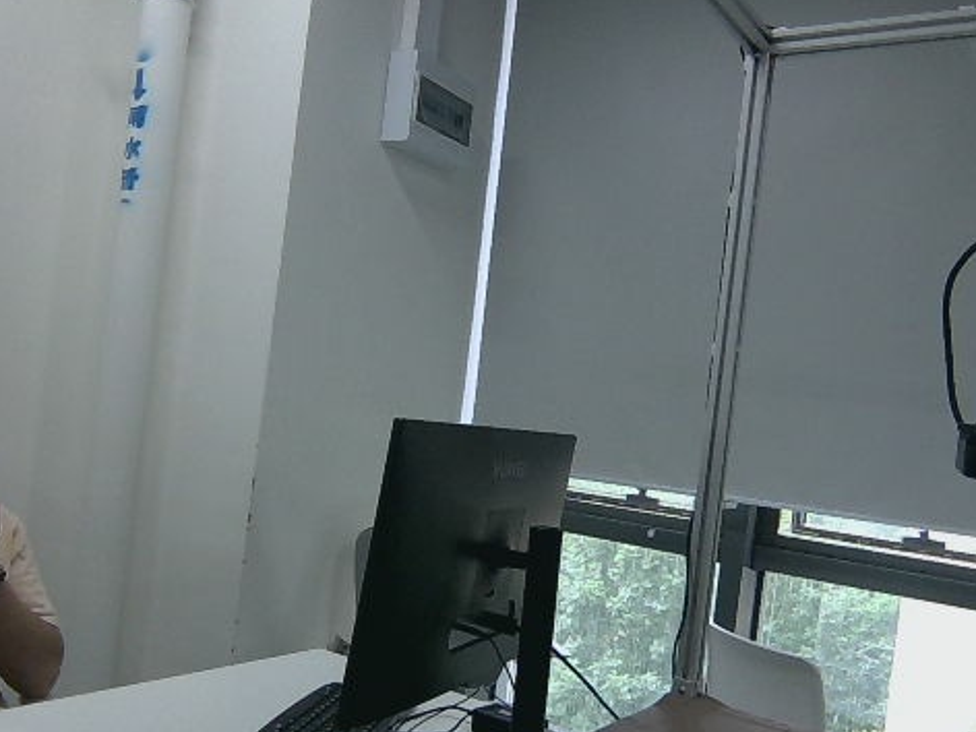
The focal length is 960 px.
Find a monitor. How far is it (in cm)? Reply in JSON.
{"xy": [470, 491], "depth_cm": 109.8}
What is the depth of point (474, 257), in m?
2.948
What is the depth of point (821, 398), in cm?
249.8
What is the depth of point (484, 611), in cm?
117.9
